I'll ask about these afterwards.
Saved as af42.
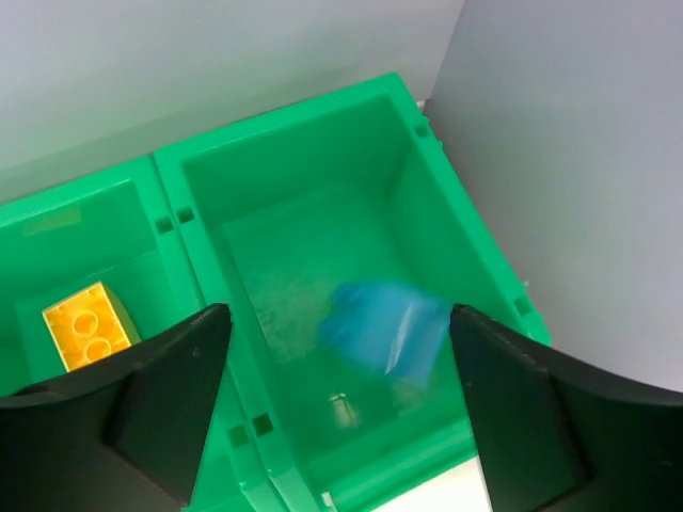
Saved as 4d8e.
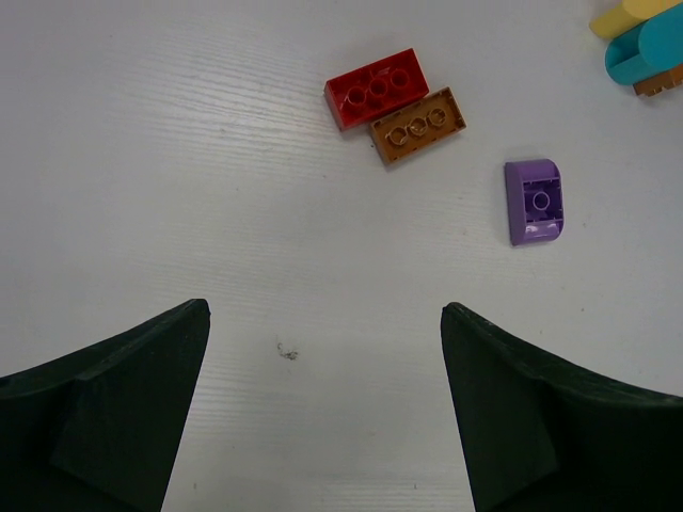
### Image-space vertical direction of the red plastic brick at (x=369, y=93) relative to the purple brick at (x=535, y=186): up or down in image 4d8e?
up

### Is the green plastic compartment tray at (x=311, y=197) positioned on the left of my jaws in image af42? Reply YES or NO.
YES

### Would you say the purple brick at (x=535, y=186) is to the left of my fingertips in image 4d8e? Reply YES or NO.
NO

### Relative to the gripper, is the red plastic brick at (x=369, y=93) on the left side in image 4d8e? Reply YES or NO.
NO

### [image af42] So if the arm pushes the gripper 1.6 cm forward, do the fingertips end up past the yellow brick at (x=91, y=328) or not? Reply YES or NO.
NO

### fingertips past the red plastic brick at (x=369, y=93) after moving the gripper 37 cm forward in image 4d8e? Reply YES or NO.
YES

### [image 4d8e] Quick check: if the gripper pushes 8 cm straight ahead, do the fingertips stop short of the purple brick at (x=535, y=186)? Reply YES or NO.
YES

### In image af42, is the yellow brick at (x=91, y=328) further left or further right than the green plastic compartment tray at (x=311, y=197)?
left

